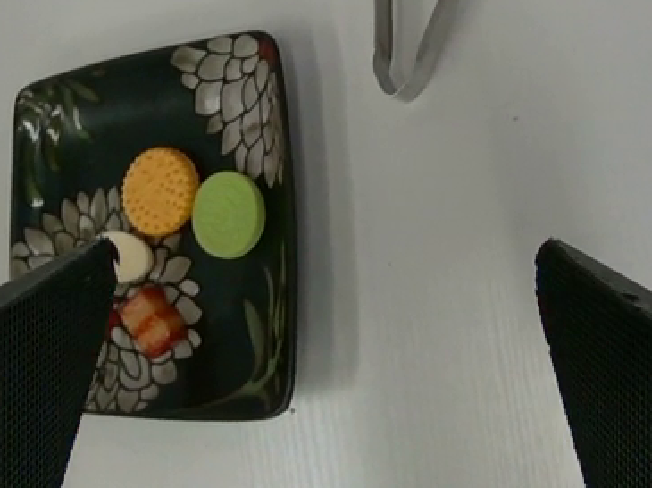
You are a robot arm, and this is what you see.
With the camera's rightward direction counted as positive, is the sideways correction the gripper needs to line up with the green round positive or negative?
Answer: negative
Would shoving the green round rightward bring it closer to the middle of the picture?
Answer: yes
